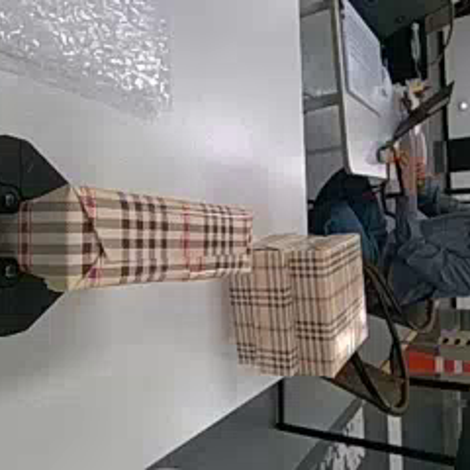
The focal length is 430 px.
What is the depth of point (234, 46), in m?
0.418
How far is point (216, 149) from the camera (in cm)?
38.0
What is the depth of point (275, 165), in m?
0.481
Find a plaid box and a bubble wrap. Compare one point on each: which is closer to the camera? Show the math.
Plaid box: pixel (298, 298), depth ≈ 34.9 cm
Bubble wrap: pixel (85, 44), depth ≈ 23.2 cm
Depths: 23.2 < 34.9
Answer: bubble wrap
